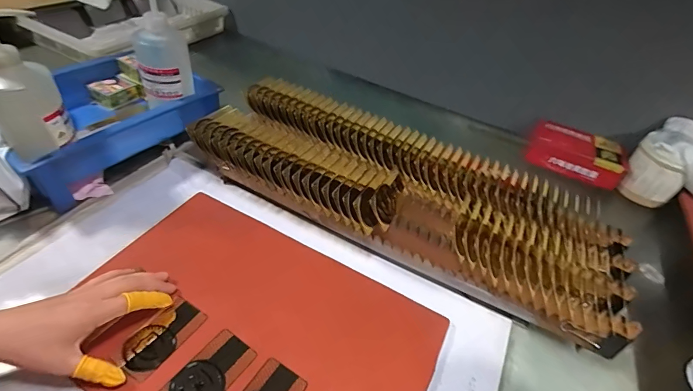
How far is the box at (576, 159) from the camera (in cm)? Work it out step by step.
Endpoints: (528, 140), (626, 170)
True size ≈ 20.7 cm
Apparent size = √((626 − 528)² + (170 − 140)²) = 102 px
Focal length ≈ 380 px
Distance = focal length × true size / apparent size = 380 × 20.7 / 102 = 77.1 cm
